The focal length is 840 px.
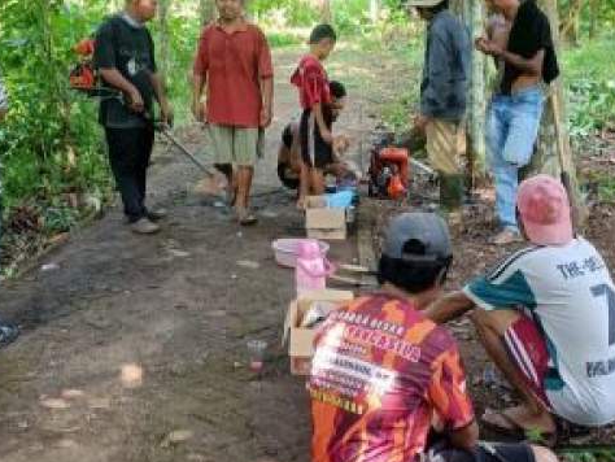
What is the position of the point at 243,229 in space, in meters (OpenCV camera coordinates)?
(-0.56, -0.02, 7.34)

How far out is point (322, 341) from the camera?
273cm

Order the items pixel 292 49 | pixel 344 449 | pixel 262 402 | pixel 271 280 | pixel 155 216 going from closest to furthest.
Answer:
1. pixel 344 449
2. pixel 262 402
3. pixel 271 280
4. pixel 155 216
5. pixel 292 49

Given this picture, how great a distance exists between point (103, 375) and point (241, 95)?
3097 millimetres

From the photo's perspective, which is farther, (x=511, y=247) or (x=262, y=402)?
(x=511, y=247)

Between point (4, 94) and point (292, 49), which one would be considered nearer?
point (4, 94)

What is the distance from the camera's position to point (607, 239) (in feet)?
21.3

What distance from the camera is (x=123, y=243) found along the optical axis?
22.6 feet

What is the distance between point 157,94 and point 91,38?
0.84 meters

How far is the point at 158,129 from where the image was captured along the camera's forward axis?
7134mm

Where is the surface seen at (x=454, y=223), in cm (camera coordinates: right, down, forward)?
(125, -6, 721)

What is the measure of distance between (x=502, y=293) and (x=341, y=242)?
3.41 metres

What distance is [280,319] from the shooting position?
5424 millimetres

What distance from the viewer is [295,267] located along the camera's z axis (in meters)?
6.32

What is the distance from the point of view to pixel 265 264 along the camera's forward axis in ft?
21.2

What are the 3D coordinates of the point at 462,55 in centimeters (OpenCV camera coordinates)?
(129, -147, 701)

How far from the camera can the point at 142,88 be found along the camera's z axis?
672cm

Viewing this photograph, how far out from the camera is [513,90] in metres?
6.16

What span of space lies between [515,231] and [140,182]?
10.3 ft

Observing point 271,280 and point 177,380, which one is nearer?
point 177,380

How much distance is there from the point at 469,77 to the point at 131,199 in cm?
303

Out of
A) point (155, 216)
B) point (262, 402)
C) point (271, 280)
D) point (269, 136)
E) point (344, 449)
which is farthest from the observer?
point (269, 136)

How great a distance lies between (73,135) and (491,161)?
3817mm
